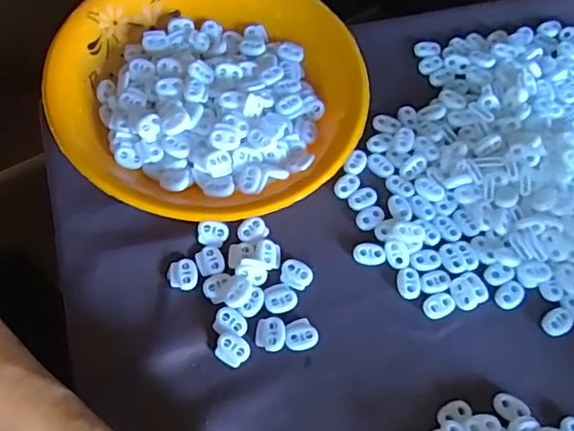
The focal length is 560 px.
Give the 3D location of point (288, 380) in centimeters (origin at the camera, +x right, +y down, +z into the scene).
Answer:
(0.0, 10.8, 37.5)

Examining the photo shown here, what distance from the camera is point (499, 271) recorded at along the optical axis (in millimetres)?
433

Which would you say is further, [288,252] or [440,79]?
[440,79]

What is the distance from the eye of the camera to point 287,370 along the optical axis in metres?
0.378

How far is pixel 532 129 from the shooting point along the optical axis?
0.476 m

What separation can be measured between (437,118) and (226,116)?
0.177 metres

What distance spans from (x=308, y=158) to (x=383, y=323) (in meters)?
0.127

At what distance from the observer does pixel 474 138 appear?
47.4 cm

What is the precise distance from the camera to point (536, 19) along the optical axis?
0.558 metres

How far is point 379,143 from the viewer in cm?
46.5

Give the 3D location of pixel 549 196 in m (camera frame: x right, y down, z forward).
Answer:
(0.190, -0.014, 0.451)

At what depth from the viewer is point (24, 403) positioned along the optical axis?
0.911 ft

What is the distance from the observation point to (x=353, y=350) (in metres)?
0.393

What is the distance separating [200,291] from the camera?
0.390 metres

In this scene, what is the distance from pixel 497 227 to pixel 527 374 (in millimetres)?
104

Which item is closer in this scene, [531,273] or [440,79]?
[531,273]

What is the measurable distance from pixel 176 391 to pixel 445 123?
29.8cm

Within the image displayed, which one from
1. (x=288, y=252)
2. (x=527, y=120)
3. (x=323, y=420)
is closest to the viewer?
(x=323, y=420)

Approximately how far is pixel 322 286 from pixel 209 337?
0.088 meters

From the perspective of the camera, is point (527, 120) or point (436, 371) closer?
point (436, 371)

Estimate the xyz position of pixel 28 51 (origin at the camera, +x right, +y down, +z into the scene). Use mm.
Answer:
(-473, -300, 967)

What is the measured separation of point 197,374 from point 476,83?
335 millimetres

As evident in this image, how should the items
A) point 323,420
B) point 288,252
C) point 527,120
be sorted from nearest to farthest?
point 323,420, point 288,252, point 527,120
